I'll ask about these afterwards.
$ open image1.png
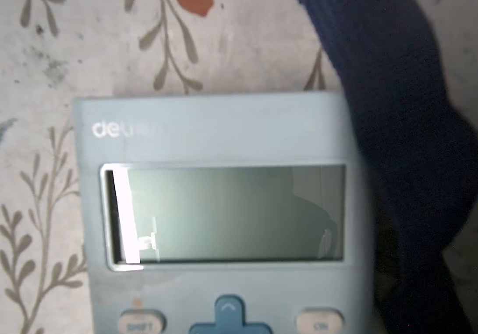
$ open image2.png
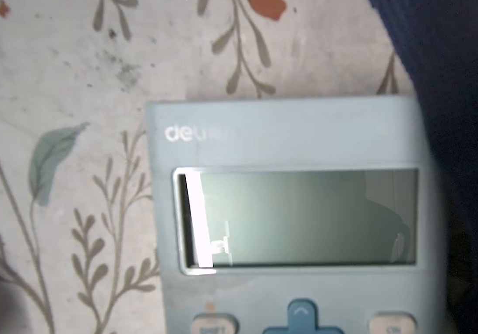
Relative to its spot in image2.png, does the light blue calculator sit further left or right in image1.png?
Left
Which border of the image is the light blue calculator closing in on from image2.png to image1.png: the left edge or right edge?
Left edge
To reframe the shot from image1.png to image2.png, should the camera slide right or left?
Left
